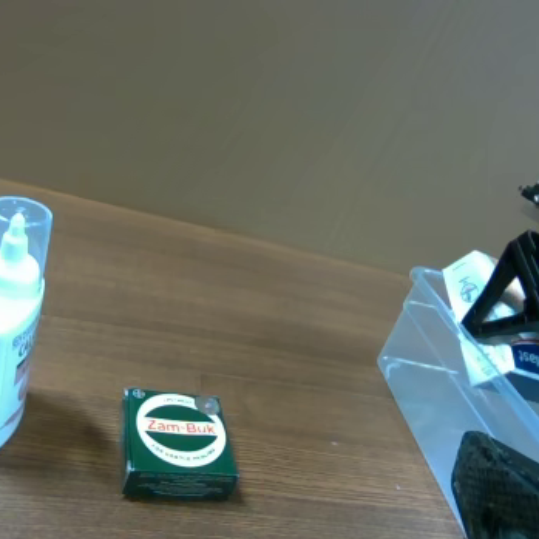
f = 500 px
What's the approach-axis offset to the green ointment box at (x=175, y=433) from the fingertips (millimeters)? Leave out the unit.
154
I need to center on the green ointment box at (x=175, y=433). Shift left or right?
left
